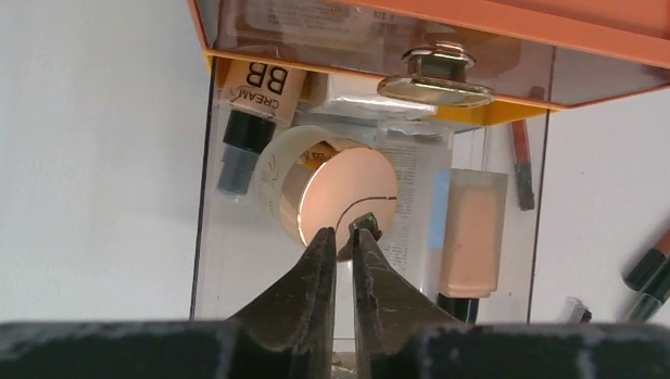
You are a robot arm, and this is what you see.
The real-world distance between the point at <417, 319> and the point at <645, 52> is approximately 116 mm.
The real-world distance between the point at <51, 282> and the point at <278, 205> is approximately 200 mm.
The real-world distance between the point at <311, 68> and the point at <586, 66> is approximately 100 mm.
Between the point at <417, 319> and the point at <311, 68>, the one closer to the camera is the point at <417, 319>.
Seen from the camera, the point at <645, 52> lies at a depth of 135 mm.
